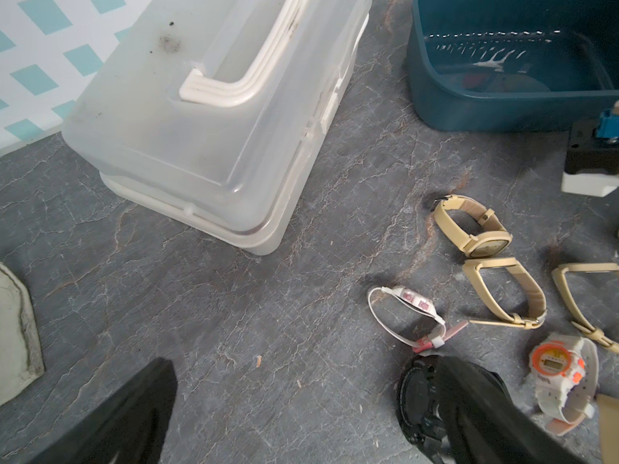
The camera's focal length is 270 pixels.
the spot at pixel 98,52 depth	30.8 cm.
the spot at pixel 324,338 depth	24.6 cm.
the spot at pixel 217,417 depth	23.0 cm.
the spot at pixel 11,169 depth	30.8 cm.
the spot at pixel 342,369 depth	23.8 cm.
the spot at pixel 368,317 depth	25.1 cm.
